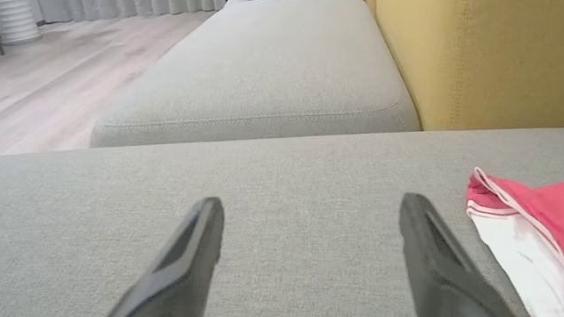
From the viewpoint of this shot, is the surface at x=426, y=184 under 20cm away?
no
What's the straight distance from the surface at x=85, y=134 over to the surface at x=182, y=275? [centimetres]
167.0
Does the camera see the surface at x=250, y=196 at a greater distance than the surface at x=182, y=275?
yes
